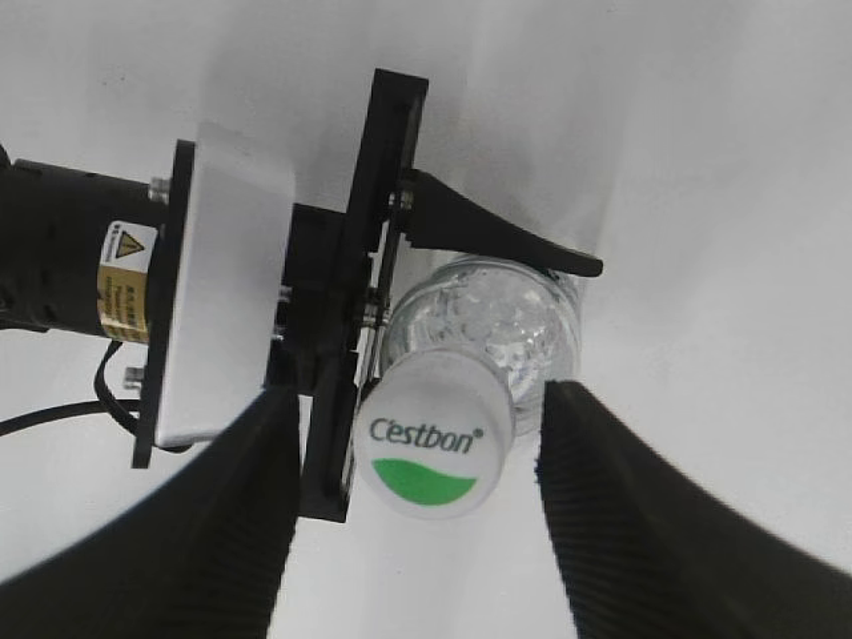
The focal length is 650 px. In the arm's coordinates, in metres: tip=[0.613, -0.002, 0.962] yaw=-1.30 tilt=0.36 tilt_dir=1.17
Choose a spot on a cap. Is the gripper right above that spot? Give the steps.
Cap: pixel (434, 449)
Where the gripper would land: (433, 415)
Offset right in the image ~ 0.000 m
Offset up in the image ~ -0.007 m
Image right, in the arm's axes = (cos(yaw), sin(yaw)) = (cos(-1.30), sin(-1.30)) = (0.267, -0.964)
Image up, in the arm's axes = (-sin(yaw), cos(yaw)) = (0.964, 0.267)
Move = offset right * image right + offset up * image up = 0.000 * (0.267, -0.964) + (-0.007) * (0.964, 0.267) = (-0.007, -0.002) m
New position = tip + move = (0.613, -0.002) + (-0.007, -0.002) = (0.606, -0.004) m
Length of the move = sqrt((-0.007)**2 + (-0.002)**2) = 0.007 m
Lined up (within 0.02 m)? 0.007 < 0.02, so yes
